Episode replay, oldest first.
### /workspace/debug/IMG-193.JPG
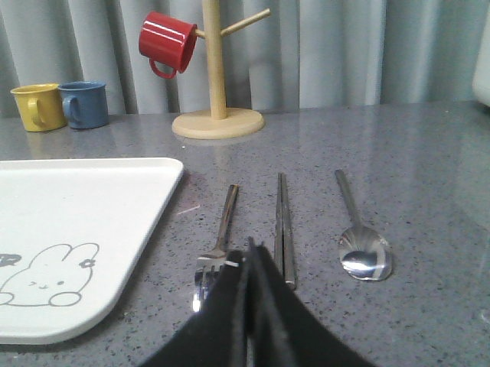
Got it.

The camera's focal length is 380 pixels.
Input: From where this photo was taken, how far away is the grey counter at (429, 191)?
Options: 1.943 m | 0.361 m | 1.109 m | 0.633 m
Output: 0.361 m
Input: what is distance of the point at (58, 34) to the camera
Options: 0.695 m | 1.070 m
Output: 0.695 m
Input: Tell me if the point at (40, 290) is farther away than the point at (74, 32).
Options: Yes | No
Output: No
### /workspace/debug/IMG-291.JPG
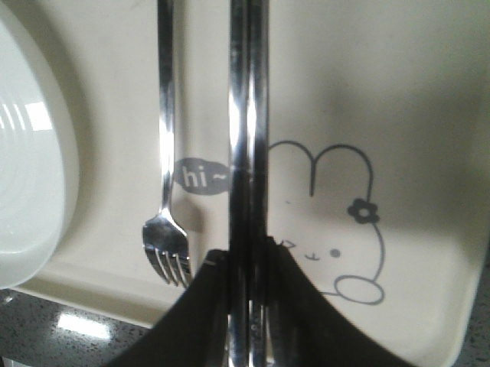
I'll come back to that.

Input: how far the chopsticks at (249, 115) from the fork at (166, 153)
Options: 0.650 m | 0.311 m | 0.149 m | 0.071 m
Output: 0.071 m
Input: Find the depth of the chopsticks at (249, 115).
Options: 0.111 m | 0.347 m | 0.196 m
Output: 0.111 m
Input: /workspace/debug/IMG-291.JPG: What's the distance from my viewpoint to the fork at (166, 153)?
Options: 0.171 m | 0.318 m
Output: 0.171 m
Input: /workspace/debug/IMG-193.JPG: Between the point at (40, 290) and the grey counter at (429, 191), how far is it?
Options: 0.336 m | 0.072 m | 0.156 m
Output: 0.336 m
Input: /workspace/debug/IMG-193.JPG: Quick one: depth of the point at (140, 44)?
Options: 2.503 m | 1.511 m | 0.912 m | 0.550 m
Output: 0.550 m
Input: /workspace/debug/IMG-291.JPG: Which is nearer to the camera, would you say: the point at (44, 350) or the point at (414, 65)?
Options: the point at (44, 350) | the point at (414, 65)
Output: the point at (414, 65)
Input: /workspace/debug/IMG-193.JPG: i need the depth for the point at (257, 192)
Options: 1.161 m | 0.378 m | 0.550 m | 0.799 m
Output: 0.378 m
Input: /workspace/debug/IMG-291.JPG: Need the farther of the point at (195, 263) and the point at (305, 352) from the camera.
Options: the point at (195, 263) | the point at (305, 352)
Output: the point at (195, 263)
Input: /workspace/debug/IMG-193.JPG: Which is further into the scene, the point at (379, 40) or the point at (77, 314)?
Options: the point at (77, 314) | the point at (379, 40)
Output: the point at (379, 40)
